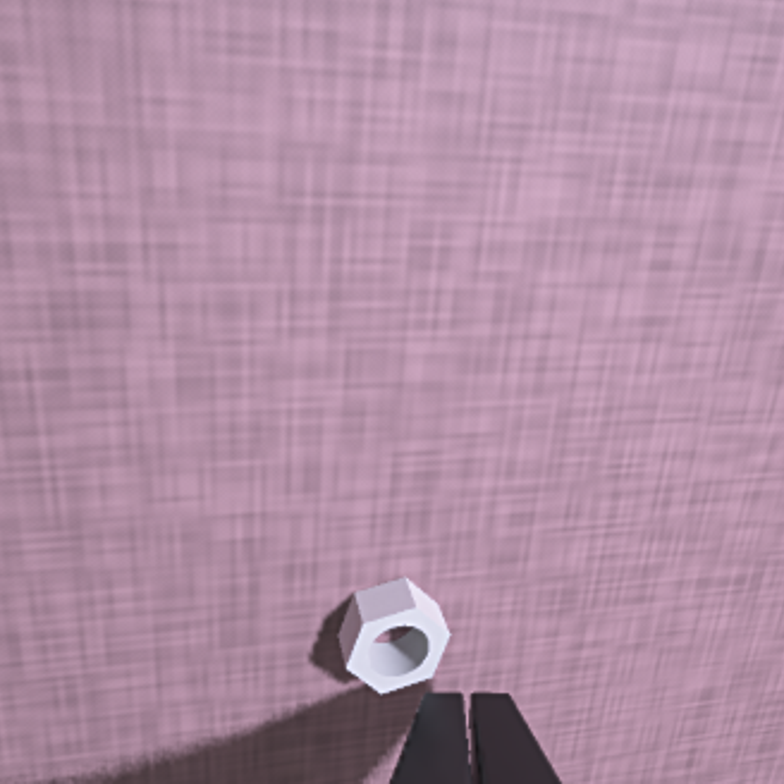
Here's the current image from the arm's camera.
Prompt: So is the nut closer to the fingertips, or the spot at column 665, row 431?
Response: The nut.

